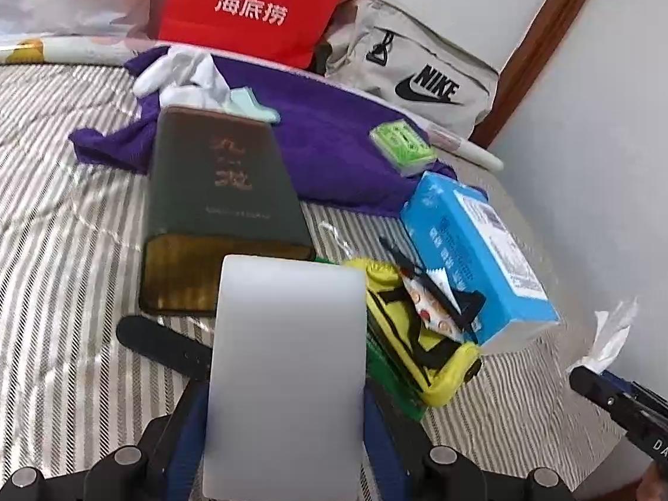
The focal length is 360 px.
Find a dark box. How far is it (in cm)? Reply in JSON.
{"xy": [214, 203], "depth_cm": 15.8}
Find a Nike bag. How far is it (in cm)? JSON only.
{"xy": [414, 67], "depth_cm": 45.5}
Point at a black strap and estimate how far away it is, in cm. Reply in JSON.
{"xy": [160, 339], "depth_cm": 17.5}
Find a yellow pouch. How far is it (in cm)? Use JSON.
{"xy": [414, 333], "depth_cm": 20.9}
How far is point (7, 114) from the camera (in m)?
0.23
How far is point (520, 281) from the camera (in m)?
0.24
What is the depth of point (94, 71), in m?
0.32
